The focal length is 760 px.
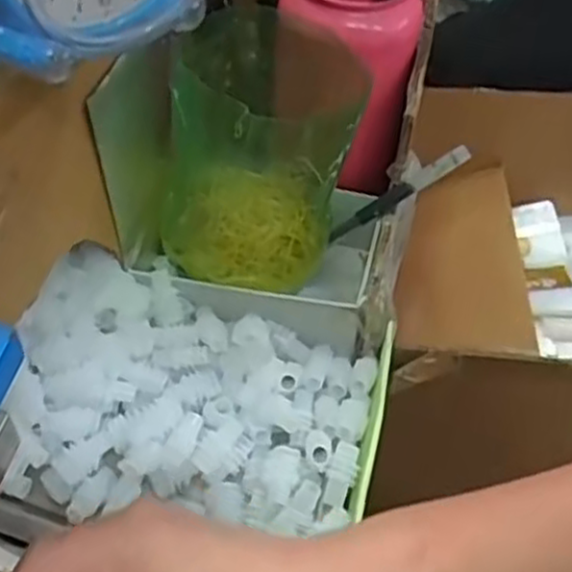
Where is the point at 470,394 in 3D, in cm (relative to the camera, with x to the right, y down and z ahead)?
(18.4, 10.8, 79.6)

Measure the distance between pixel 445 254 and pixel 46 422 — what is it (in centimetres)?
72.8

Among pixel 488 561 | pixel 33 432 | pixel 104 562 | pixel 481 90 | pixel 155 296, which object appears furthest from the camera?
pixel 481 90

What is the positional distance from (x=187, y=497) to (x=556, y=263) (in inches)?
34.52

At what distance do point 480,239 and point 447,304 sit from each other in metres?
0.097

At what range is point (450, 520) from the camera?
32.9 centimetres

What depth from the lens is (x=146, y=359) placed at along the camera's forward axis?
437 mm

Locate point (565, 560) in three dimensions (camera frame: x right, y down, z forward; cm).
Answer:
(11.0, 10.8, 32.5)

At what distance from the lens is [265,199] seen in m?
0.491

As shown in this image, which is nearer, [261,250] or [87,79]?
[87,79]

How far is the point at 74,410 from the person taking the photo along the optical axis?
41.4cm

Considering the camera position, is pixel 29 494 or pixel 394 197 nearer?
pixel 29 494

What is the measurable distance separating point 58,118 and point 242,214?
0.165m

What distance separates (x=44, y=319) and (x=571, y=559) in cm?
27.8

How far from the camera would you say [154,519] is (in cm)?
29.0

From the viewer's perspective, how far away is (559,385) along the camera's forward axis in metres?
0.775

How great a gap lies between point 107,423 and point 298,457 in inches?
4.17

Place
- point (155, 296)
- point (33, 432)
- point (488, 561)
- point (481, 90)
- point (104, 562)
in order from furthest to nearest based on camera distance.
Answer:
point (481, 90)
point (155, 296)
point (33, 432)
point (488, 561)
point (104, 562)

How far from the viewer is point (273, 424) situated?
0.428 metres

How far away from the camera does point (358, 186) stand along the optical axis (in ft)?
1.663

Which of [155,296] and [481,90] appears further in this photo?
[481,90]

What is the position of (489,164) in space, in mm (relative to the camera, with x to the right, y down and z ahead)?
(310, -186, 1177)

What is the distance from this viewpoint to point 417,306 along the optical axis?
1041mm
